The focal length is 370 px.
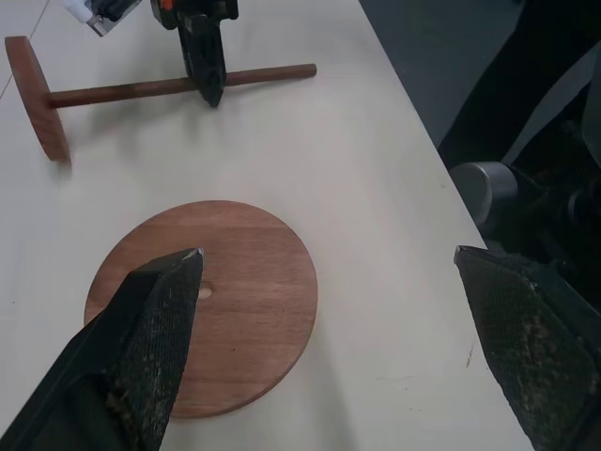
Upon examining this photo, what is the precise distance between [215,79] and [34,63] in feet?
0.43

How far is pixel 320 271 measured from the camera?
246 millimetres

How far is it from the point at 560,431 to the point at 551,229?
1.288ft

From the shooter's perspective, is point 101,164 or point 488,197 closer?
point 101,164

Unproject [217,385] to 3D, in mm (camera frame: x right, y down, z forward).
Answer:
(-44, 85, 198)

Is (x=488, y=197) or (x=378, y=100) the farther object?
(x=488, y=197)

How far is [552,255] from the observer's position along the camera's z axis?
1.255 feet

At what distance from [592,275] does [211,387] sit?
35.8cm

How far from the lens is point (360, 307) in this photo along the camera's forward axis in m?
0.23

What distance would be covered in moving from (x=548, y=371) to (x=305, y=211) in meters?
0.21

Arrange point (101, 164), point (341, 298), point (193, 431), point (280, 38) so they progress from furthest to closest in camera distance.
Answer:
point (280, 38) → point (101, 164) → point (341, 298) → point (193, 431)

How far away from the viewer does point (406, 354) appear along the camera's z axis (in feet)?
0.71

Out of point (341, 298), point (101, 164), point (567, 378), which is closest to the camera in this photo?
point (567, 378)

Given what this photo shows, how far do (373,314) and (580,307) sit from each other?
6.70 inches

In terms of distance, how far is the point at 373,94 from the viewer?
0.35 m

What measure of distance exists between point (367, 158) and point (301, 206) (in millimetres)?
74

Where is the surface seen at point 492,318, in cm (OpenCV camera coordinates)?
(4.4, 2.0, 8.4)

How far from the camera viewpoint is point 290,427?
0.20 m

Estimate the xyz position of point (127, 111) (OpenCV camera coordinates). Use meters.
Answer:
(-0.156, -0.106, 0.332)

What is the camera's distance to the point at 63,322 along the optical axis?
0.23m

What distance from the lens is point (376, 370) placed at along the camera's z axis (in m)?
0.21

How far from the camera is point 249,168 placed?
11.65 inches

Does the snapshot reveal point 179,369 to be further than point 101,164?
No
